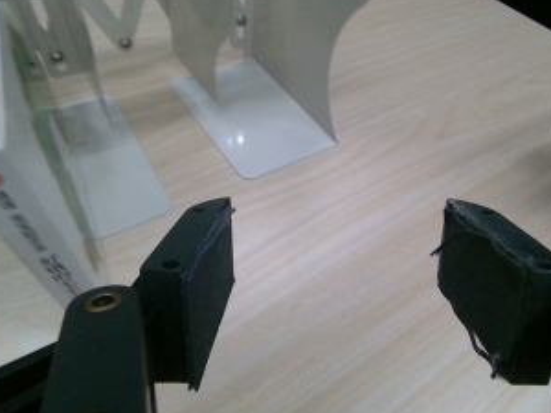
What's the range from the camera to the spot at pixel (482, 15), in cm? From the viewpoint of this photo, the spot at pixel (482, 15) is 49.7 centimetres away.
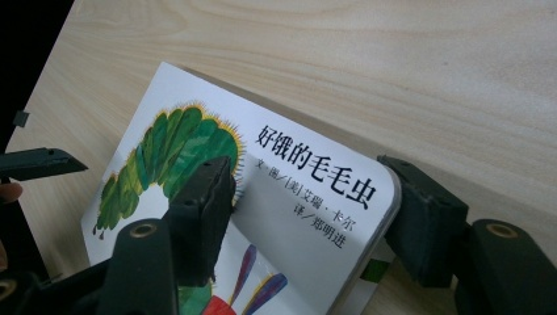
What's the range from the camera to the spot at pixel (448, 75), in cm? From the viewpoint of this photo, the spot at pixel (448, 75) is 10.9 centimetres away.
